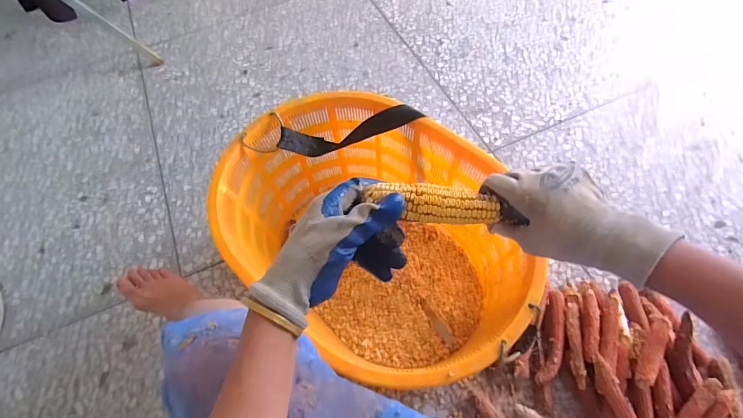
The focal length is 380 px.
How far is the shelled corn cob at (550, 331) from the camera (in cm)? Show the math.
Opposite edges: (559, 290), (543, 384)
True size ≈ 20.7 cm
Apparent size = √((559 - 543)² + (384 - 290)²) = 95 px
Distance from the camera = focal length · true size / apparent size = 380 · 20.7 / 95 = 82.8 cm
